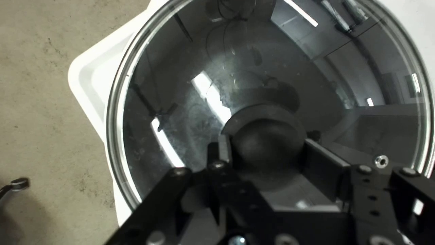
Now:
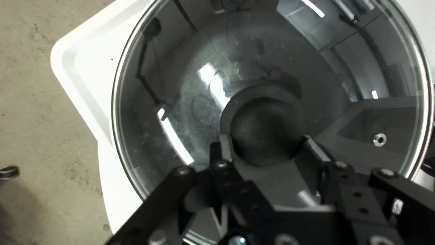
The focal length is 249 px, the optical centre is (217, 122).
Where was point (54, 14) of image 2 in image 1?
[68, 29]
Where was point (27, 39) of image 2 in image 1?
[41, 53]
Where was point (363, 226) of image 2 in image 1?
on the gripper
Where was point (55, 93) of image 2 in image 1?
[67, 105]
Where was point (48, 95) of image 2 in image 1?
[60, 107]
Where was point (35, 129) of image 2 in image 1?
[46, 141]
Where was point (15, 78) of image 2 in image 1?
[28, 91]
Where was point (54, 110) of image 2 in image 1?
[65, 122]
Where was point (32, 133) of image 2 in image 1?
[43, 145]
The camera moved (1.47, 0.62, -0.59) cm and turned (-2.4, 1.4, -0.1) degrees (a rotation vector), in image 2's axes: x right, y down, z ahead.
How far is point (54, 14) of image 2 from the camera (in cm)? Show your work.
Match in image 1: (68, 29)
Lens distortion: small
With the camera's turn undone = (68, 29) rotated by (2.4, -1.4, 0.1) degrees = (57, 15)
Disparity in x = 57 - 54 = 3 px, too small to triangulate
Depth ~ 103.7 cm
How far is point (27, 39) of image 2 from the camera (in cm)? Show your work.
Match in image 1: (41, 53)
Lens distortion: small
With the camera's turn undone = (41, 53) rotated by (2.4, -1.4, 0.1) degrees = (29, 40)
Disparity in x = 29 - 27 = 2 px, too small to triangulate
Depth ~ 106.1 cm
